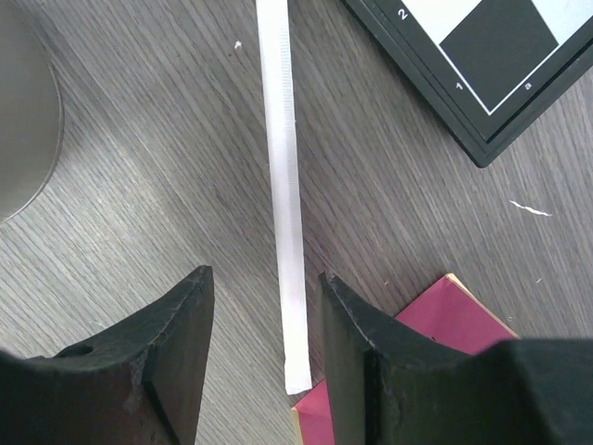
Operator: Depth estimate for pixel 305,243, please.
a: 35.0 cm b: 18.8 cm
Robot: b
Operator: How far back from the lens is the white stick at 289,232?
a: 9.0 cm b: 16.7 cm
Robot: b
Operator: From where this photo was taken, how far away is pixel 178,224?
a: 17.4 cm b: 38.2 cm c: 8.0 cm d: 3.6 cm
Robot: a
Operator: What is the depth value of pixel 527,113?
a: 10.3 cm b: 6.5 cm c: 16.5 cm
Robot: c
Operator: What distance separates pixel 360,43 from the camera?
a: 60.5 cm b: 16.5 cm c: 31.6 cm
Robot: b
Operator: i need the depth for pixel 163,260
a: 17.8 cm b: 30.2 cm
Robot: a
